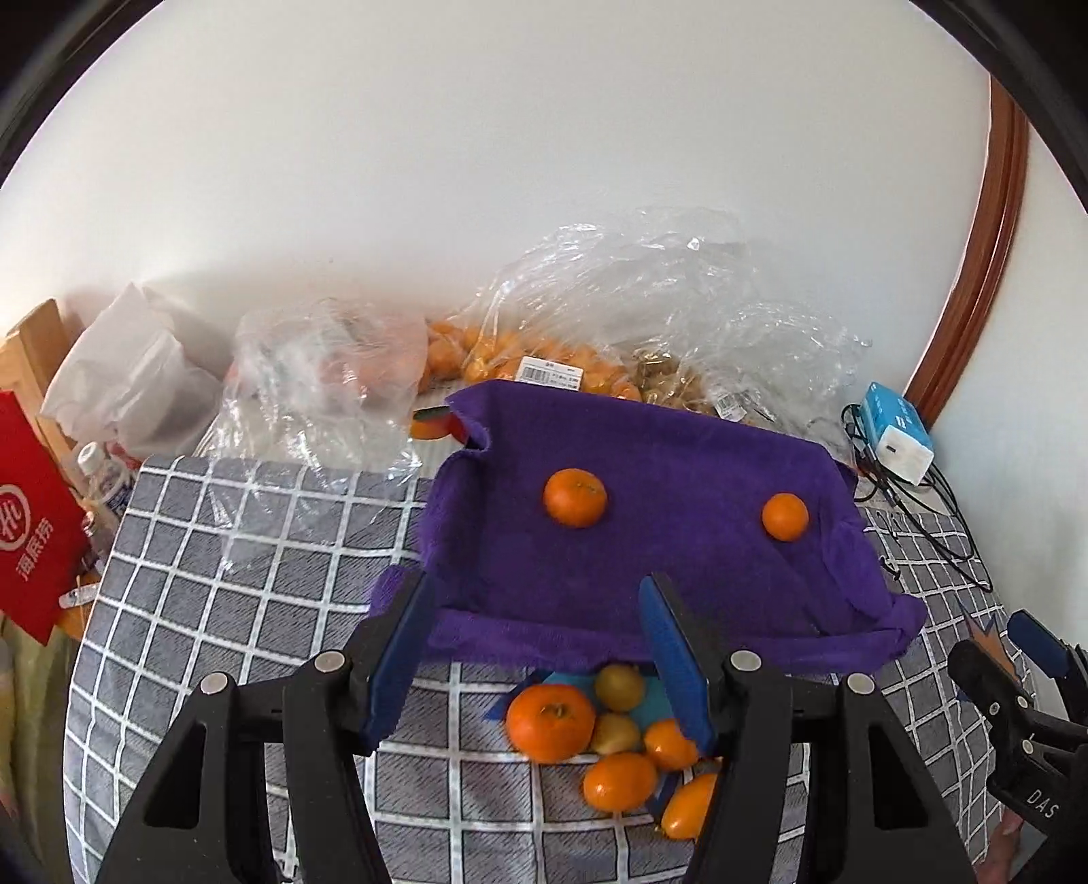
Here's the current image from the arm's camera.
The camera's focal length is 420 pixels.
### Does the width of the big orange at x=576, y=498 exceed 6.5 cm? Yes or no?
No.

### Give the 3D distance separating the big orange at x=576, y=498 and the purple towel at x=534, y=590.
6.4 cm.

